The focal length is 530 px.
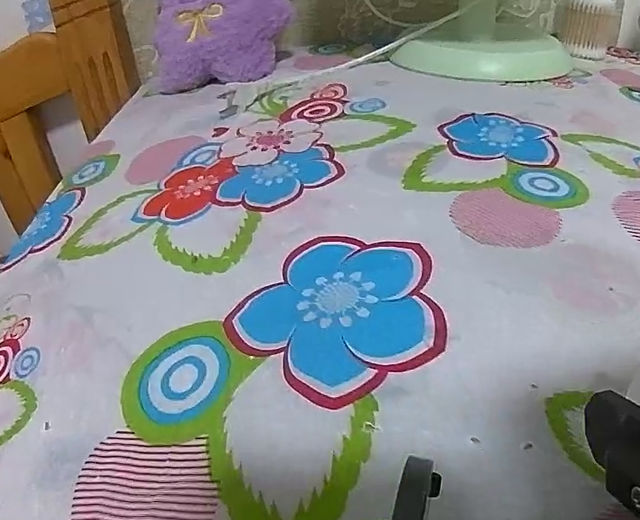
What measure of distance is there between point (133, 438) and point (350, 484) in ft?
0.268

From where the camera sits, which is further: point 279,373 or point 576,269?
point 576,269

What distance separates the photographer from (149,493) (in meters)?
0.153

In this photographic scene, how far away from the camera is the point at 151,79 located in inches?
21.25

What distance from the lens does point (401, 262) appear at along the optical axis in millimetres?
223

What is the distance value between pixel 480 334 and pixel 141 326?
14.1cm

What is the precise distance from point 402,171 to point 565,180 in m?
0.090

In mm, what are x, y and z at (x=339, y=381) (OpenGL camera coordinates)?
(6, -42, -176)

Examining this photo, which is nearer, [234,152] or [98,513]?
[98,513]

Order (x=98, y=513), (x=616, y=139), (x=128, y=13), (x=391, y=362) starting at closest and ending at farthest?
(x=98, y=513) → (x=391, y=362) → (x=616, y=139) → (x=128, y=13)

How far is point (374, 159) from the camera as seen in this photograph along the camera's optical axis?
304 millimetres

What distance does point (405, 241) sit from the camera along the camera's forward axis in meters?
0.235

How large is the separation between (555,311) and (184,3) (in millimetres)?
429

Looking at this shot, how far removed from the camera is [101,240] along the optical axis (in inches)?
11.28

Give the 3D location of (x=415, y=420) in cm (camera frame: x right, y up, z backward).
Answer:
(3.0, -5.1, -15.8)

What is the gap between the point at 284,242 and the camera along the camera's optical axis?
24.8cm

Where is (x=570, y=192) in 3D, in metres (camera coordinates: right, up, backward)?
(0.130, 0.042, -0.257)

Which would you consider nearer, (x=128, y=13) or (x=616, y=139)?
(x=616, y=139)

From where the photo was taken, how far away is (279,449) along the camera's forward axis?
0.157 m

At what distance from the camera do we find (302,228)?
10.07 inches

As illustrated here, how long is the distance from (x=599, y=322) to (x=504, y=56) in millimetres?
310

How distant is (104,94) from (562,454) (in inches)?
22.76

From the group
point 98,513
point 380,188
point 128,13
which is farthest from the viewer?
point 128,13
